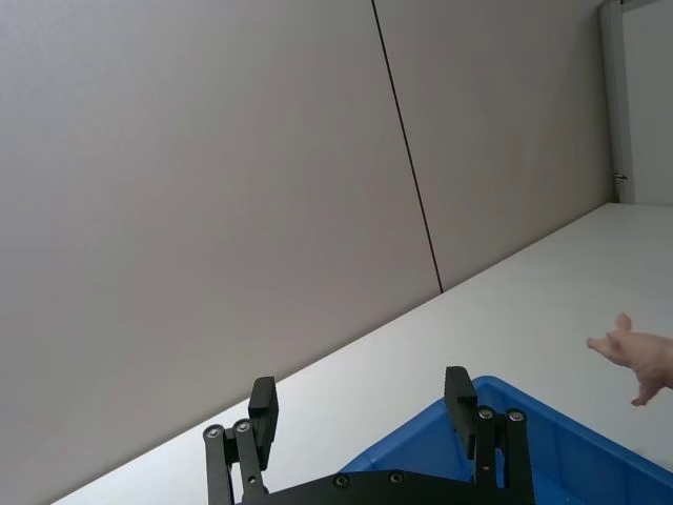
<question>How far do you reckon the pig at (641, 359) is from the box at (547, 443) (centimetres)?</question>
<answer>9.4 cm.</answer>
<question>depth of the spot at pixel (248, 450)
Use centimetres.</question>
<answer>14.1 cm.</answer>
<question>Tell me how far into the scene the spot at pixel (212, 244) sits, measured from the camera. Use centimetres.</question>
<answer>46.7 cm.</answer>
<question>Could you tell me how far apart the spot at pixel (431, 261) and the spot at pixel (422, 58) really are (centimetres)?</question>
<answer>28.4 cm.</answer>
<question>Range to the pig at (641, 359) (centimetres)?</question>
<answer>24.4 cm.</answer>
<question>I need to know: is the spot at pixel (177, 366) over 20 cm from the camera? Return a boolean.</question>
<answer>True</answer>
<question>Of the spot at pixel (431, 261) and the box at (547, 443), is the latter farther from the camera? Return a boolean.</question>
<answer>False</answer>
